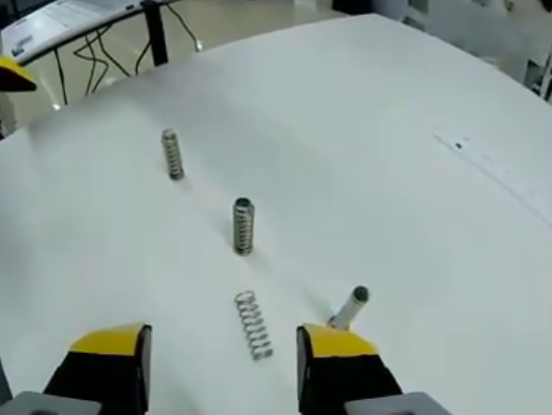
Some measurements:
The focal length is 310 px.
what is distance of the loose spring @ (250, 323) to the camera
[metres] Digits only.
0.225
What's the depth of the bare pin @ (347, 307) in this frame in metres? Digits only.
0.197
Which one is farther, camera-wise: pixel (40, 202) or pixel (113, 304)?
pixel (40, 202)
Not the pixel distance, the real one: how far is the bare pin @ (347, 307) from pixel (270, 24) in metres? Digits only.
3.549
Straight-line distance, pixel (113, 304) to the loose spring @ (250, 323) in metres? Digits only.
0.112
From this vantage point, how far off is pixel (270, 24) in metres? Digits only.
3.070
